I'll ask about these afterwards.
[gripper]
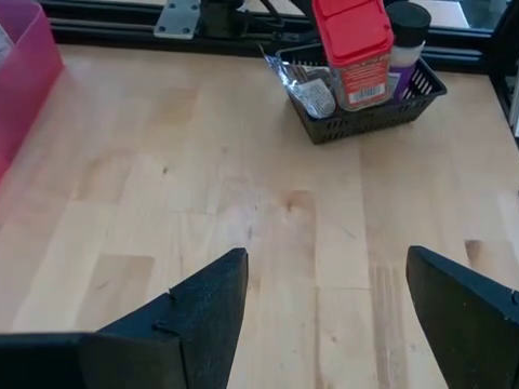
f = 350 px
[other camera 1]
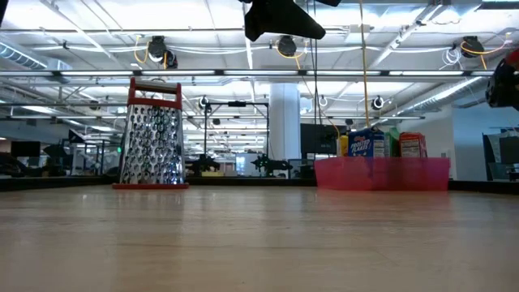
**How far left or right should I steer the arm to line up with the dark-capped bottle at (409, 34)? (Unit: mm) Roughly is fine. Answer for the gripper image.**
right 93

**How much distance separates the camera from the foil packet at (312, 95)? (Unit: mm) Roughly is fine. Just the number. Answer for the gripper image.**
347

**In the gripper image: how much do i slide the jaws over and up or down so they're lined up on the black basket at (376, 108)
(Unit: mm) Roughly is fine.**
right 74; up 20

